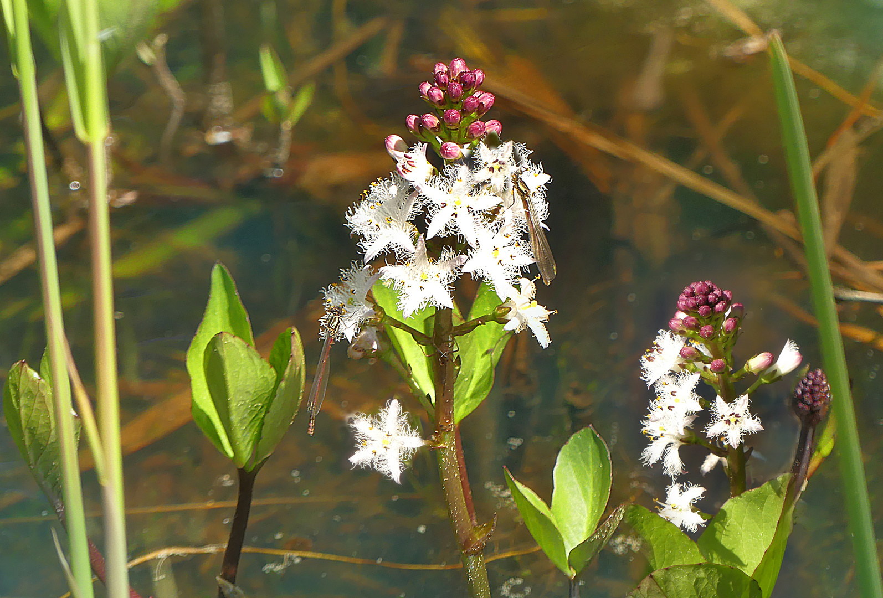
The actual distance between the damselfly @ (323, 364) and the cluster of pink buds @ (454, 109) is close to 8 cm.
The camera's distance to the cluster of pink buds @ (454, 109) comes out to 20 cm.
The camera's distance to the green leaf @ (208, 327) comes out to 23 cm.
